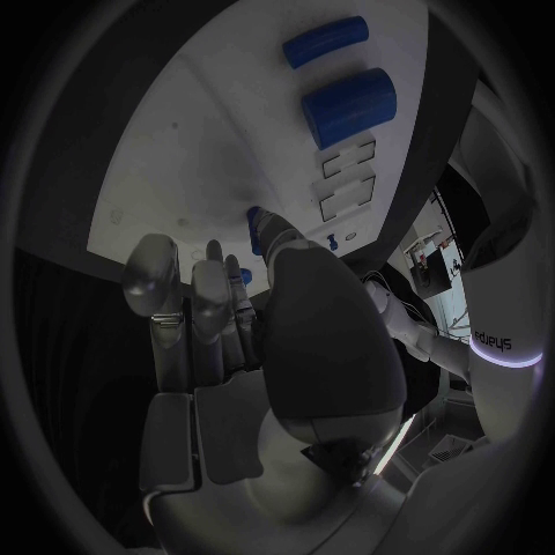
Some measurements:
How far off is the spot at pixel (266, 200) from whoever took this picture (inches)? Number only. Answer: 5.6
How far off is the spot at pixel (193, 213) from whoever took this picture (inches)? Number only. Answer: 5.0
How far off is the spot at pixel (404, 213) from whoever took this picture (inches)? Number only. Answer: 9.8
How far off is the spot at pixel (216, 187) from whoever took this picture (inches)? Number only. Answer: 4.5
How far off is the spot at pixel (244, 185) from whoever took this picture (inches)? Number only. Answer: 4.8
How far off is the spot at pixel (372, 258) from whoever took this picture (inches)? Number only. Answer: 18.1
